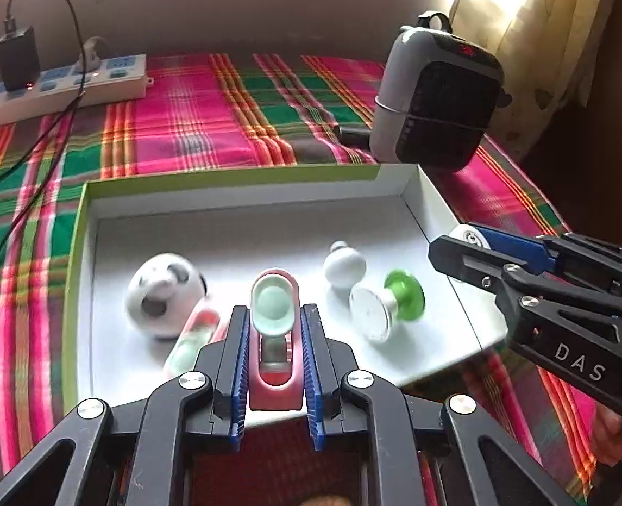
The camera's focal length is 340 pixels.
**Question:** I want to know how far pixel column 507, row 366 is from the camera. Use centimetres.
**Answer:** ~19.9 cm

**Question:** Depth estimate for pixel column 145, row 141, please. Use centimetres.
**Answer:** ~24.4 cm

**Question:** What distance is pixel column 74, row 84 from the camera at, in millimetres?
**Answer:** ~247 mm

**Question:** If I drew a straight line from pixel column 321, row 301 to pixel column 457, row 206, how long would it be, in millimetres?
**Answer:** ~175 mm

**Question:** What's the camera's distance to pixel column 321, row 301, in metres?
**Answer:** ~0.198 m

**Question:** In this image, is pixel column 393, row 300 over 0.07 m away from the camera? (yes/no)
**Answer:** yes

